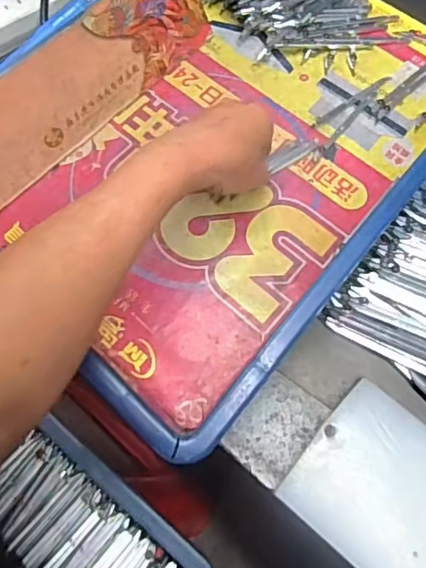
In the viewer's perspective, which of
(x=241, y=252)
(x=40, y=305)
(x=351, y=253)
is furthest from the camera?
(x=241, y=252)

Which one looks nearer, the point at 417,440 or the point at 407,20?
the point at 417,440

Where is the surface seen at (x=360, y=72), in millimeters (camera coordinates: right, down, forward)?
(130, -187, 458)

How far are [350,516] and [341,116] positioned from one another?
11.47 inches

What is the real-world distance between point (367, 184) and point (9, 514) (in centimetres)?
40.0

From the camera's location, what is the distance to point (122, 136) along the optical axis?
1.470 feet

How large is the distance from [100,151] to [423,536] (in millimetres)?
349

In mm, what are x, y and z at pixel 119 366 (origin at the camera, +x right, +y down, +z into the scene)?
(-62, 52, 392)

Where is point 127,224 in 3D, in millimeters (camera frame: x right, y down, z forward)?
(-45, -34, 296)

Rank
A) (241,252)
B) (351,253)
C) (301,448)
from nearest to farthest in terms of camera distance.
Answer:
(351,253) < (301,448) < (241,252)

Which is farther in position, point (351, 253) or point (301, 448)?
point (301, 448)

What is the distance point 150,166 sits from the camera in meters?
0.31

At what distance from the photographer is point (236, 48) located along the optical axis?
0.47 meters

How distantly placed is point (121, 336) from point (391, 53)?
1.095 ft

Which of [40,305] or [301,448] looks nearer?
[40,305]

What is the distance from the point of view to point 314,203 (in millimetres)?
427

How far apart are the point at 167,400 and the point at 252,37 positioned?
0.32 metres

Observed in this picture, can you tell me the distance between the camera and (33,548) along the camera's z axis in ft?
1.63

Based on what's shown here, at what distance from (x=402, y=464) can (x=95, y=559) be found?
0.27 m

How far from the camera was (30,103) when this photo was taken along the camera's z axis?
40.3cm

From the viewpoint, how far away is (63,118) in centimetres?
42.6

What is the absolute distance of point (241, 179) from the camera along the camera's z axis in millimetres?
354

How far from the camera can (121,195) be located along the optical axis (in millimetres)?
296
